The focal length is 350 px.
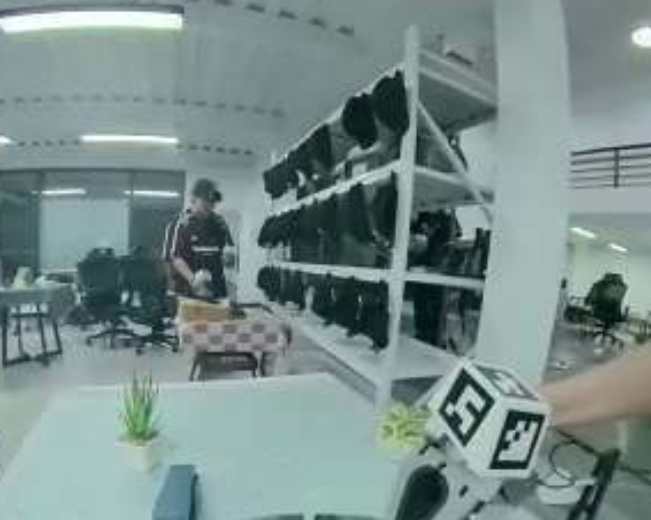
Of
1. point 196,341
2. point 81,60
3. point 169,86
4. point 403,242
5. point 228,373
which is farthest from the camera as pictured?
point 169,86

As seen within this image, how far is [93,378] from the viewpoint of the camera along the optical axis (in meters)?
2.44

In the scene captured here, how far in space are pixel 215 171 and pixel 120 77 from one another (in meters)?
2.18

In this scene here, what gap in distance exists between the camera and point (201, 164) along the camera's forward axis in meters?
5.23

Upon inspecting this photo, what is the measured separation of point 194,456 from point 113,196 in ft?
17.62

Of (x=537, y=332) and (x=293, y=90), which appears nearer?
(x=537, y=332)

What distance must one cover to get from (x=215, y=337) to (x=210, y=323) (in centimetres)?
9.0

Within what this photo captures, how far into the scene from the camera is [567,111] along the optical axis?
1.35 m

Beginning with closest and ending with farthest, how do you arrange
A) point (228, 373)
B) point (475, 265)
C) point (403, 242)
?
point (403, 242) < point (475, 265) < point (228, 373)

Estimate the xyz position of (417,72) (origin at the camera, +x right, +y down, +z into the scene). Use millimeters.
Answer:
(360, -748, 1332)

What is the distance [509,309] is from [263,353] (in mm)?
1525

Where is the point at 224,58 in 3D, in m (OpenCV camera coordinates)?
(-0.915, -1.944, 3.126)

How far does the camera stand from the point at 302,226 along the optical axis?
213.8 cm

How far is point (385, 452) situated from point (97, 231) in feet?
17.95

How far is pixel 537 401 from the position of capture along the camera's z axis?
0.25 metres

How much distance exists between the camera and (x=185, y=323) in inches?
76.70

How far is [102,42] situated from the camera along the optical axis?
8.542ft

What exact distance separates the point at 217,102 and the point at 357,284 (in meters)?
3.50

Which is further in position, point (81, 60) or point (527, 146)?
point (81, 60)

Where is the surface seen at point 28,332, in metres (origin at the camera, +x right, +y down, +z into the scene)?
(-3.536, 0.699, 3.270)

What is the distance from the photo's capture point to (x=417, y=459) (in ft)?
1.04

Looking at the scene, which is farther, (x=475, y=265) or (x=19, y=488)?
(x=475, y=265)

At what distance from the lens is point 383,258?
2.14m
